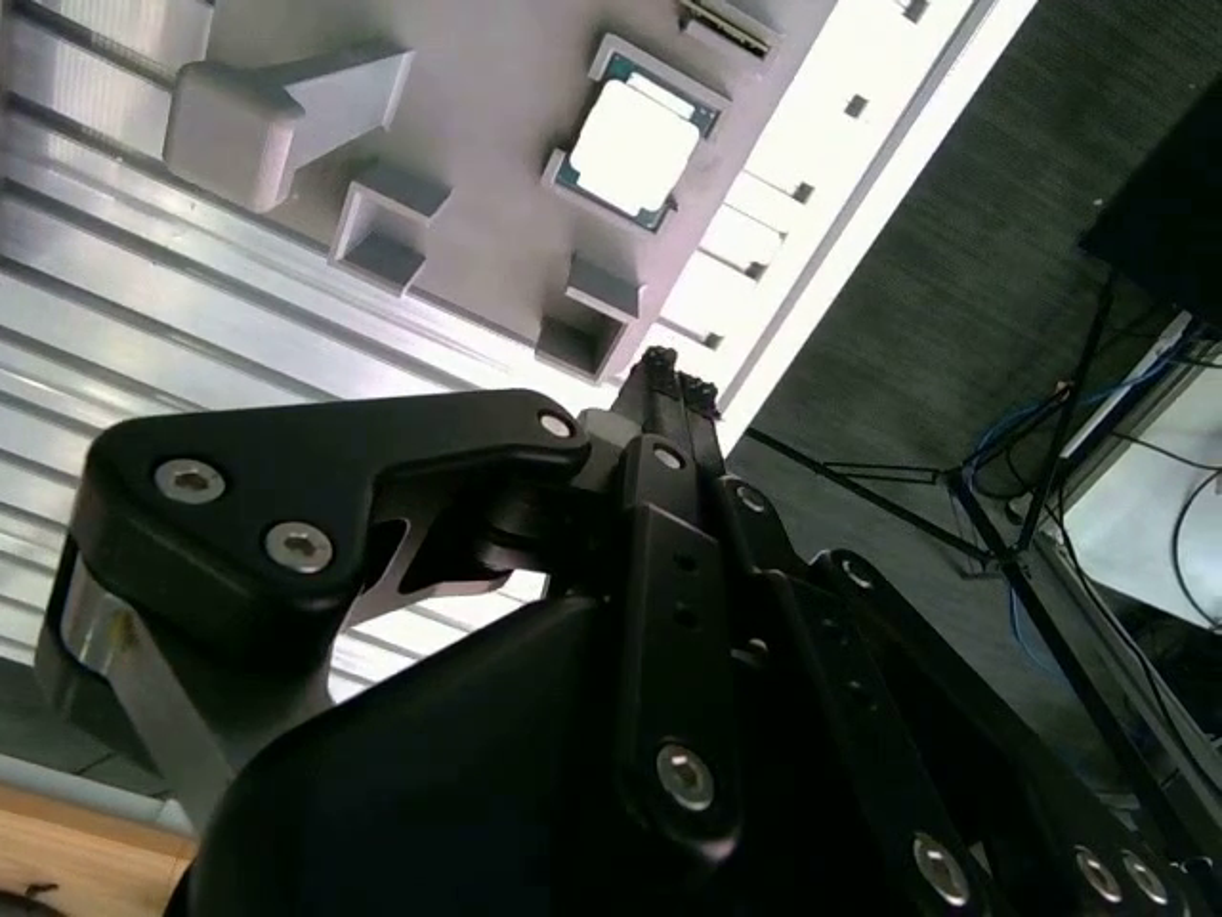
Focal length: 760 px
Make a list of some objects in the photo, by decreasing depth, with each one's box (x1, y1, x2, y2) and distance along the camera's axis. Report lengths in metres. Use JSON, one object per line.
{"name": "black tripod stand", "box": [747, 273, 1222, 856], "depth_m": 1.050}
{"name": "white square chip", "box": [569, 75, 701, 216], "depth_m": 0.305}
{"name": "black tripod stand", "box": [38, 350, 1214, 917], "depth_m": 0.071}

